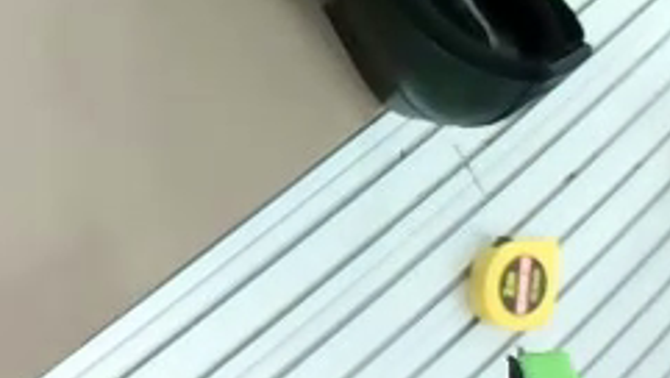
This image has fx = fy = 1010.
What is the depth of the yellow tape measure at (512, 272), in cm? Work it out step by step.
Actual size ~ 5.9 cm
Opposite edges: (512, 240), (512, 332)
Size in pixels = 332 - 240 = 92 px
Distance = focal length * actual size / size in pixels = 1010 * 5.9 / 92 = 64.8 cm
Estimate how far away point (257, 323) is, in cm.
58.5
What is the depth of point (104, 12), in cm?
41.3
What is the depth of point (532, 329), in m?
0.625
